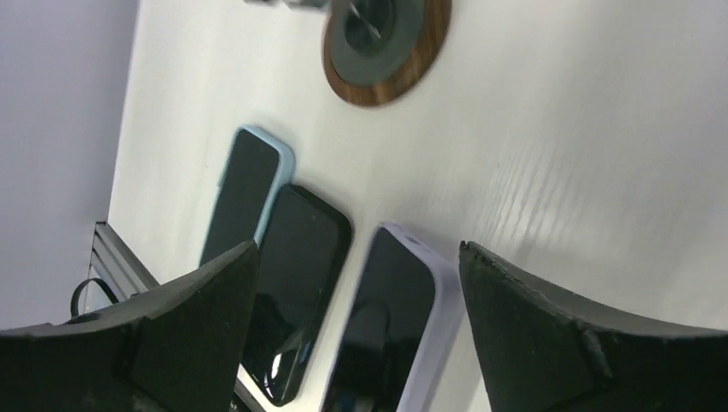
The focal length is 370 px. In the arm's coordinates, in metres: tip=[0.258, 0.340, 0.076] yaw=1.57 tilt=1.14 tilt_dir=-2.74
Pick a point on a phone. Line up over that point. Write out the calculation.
Phone: pixel (408, 309)
Spot straight below the gripper: (423, 248)
Gap right in the picture ≈ -0.007 m
Gap up in the picture ≈ -0.030 m
Picture right, in the arm's axes = (cos(yaw), sin(yaw)) = (cos(1.57), sin(1.57)) = (0.001, 1.000)
Picture up, in the arm's axes = (-sin(yaw), cos(yaw)) = (-1.000, 0.001)
Move = gap right × picture right + gap up × picture up = -0.007 × (0.001, 1.000) + (-0.030) × (-1.000, 0.001) = (0.030, -0.007) m
Goal = tip + move = (0.258, 0.340) + (0.030, -0.007) = (0.288, 0.333) m
Length of the move = √(0.030² + (-0.007)²) = 0.031 m
Lined up before the move (within 0.02 m)? 0.031 ≥ 0.02, so no
